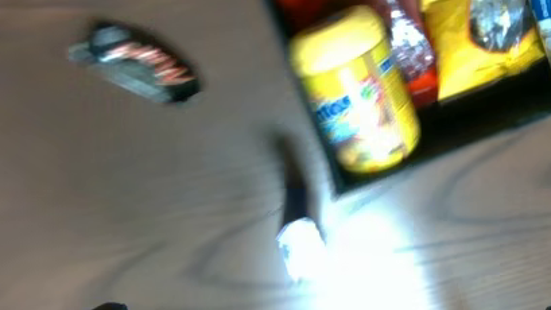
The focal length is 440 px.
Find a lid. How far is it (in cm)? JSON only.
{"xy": [337, 39], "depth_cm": 23.8}
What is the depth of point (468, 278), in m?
0.386
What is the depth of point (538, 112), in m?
0.262
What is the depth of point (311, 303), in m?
0.383
